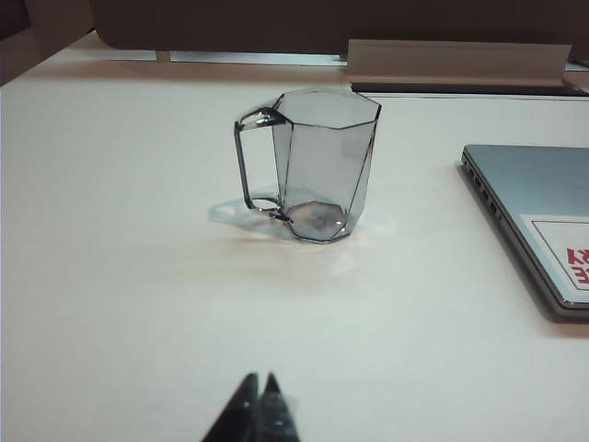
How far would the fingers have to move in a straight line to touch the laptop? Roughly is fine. 36cm
